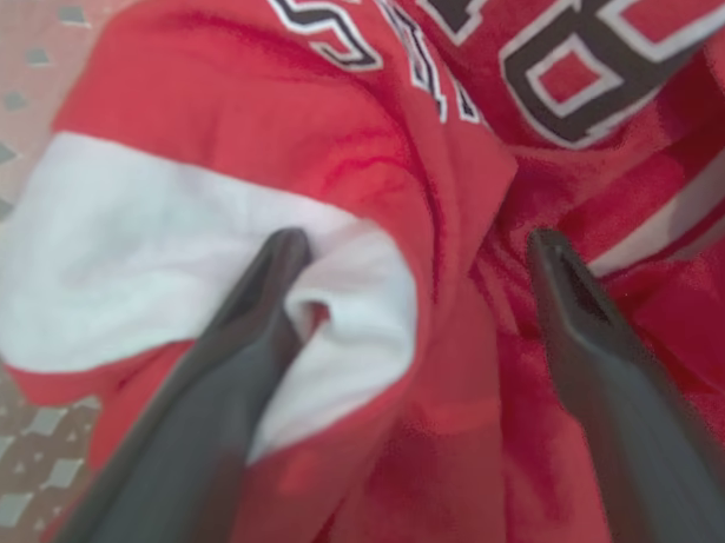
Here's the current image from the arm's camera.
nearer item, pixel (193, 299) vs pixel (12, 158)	Pixel (193, 299)
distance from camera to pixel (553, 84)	9.2 cm
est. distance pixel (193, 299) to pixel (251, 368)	2.4 cm
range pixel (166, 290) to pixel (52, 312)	1.8 cm
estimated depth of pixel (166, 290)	9.7 cm
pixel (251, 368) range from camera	7.8 cm
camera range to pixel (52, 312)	9.7 cm
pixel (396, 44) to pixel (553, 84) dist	2.8 cm
